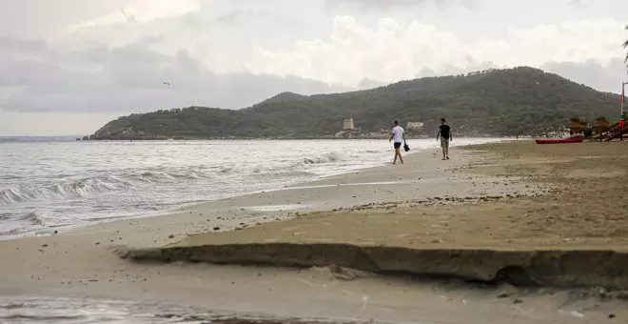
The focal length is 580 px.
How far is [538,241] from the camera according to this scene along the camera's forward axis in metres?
5.12

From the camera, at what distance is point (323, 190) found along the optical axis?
14.0 meters

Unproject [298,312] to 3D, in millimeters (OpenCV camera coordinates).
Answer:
(-121, 1154, 4480)

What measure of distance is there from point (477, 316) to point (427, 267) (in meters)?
0.83

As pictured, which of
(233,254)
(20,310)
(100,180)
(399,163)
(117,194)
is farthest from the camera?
(399,163)

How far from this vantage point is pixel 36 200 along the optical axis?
1460 cm

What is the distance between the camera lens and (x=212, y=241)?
6102 mm

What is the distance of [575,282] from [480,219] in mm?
2068

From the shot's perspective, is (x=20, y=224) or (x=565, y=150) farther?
(x=565, y=150)

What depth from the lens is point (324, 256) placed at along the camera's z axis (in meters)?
5.45

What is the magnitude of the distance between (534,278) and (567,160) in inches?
656

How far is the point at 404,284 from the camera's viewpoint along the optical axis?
496 centimetres

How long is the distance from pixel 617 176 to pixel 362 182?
6.18m

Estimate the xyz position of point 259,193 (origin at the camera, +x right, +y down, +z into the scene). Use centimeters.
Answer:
(-130, 76, 1380)

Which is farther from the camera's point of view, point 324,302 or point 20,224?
point 20,224

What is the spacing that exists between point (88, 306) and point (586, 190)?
25.8ft

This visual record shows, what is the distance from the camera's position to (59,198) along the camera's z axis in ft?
49.2

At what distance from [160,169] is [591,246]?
24.2 m

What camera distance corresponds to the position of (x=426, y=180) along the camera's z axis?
1448 centimetres

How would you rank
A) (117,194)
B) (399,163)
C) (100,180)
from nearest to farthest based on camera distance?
1. (117,194)
2. (100,180)
3. (399,163)

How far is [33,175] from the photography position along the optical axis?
2386 centimetres

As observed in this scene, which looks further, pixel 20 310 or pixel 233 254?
pixel 233 254

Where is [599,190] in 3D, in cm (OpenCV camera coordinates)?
(455, 45, 927)
